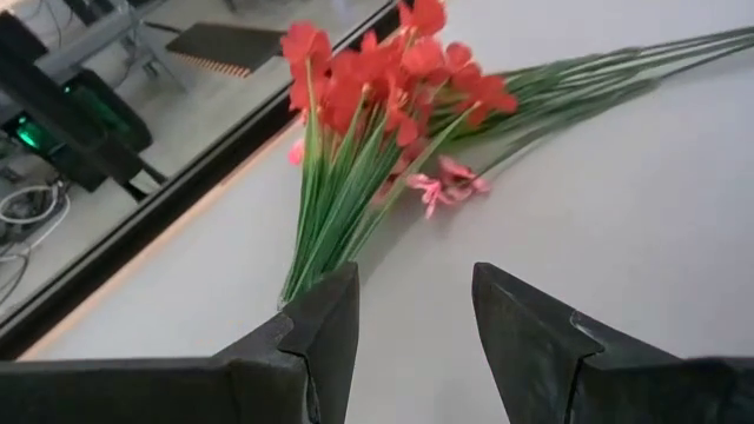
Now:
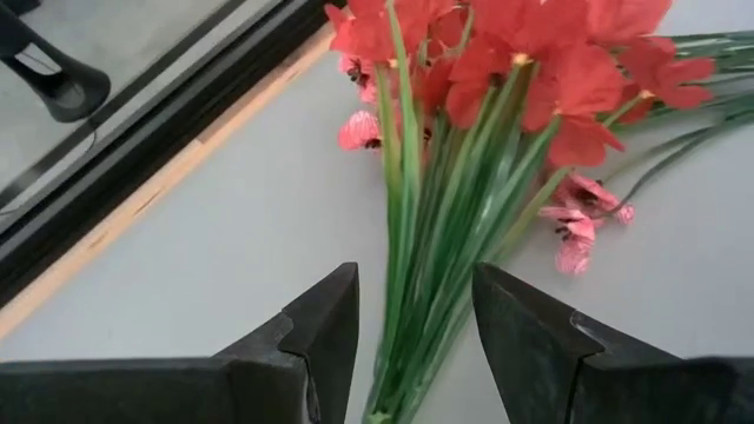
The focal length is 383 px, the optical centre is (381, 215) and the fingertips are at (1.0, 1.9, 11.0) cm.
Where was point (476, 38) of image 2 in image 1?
[339, 80]
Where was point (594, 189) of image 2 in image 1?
[463, 172]
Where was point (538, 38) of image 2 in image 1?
[369, 74]
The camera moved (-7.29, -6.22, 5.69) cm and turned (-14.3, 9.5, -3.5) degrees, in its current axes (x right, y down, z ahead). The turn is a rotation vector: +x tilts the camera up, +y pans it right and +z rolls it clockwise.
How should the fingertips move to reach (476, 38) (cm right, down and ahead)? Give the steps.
Same point in image 1: (339, 80)
Lens distortion: small
Without the rotation = (339, 80) rotated by (14.3, -9.5, 3.5) degrees = (275, -53)
Shift in x = 275 - 476 = -201 px
Pixels from centre = 275 - 381 = -106 px
Depth = (focal length * move right - pixels from centre * move ahead) / shift = (383 * (-7.29) - (-106) * 5.69) / (-201) = (-2792.07 - (-603.14)) / (-201) = -2188.93 / (-201) = 10.9 cm
Right of the camera = (x - centre x) * depth / focal length = (476 - 381) * 10.9 / 383 = 2.7 cm
Down from the camera = (y - centre y) * depth / focal length = (38 - 215) * 10.9 / 383 = -5.0 cm
Offset = (right, down, depth) - fingertips = (2.7, -5.0, 10.9) - (1.0, 1.9, 11.0) = (1.7, -6.9, -0.1) cm
Would closing now pinch that exact spot? no
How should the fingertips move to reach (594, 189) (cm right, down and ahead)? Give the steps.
Same point in image 1: (463, 172)
Lens distortion: small
Without the rotation = (463, 172) rotated by (14.3, -9.5, 3.5) degrees = (406, 76)
Shift in x = 406 - 594 = -188 px
Pixels from centre = 406 - 381 = 25 px
Depth = (focal length * move right - pixels from centre * move ahead) / shift = (383 * (-7.29) - 25 * 5.69) / (-188) = (-2792.07 - 142.25) / (-188) = -2934.32 / (-188) = 15.6 cm
Right of the camera = (x - centre x) * depth / focal length = (594 - 381) * 15.6 / 383 = 8.7 cm
Down from the camera = (y - centre y) * depth / focal length = (189 - 215) * 15.6 / 383 = -1.1 cm
Offset = (right, down, depth) - fingertips = (8.7, -1.1, 15.6) - (1.0, 1.9, 11.0) = (7.7, -3.0, 4.6) cm
Would closing now pinch that exact spot? no
